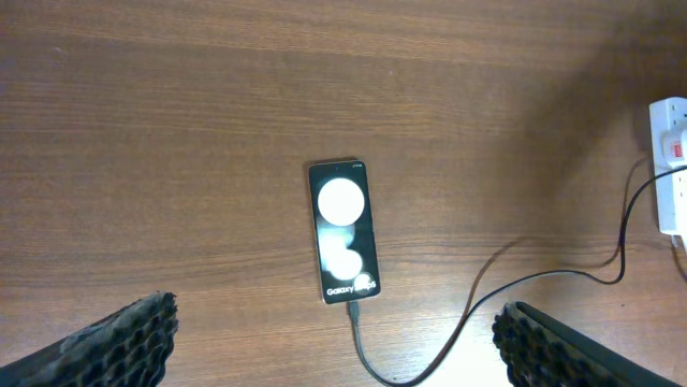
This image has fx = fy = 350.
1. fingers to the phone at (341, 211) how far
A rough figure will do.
0.32 metres
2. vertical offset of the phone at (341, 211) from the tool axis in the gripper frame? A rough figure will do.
down: 0.13 metres
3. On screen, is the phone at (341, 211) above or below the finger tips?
above
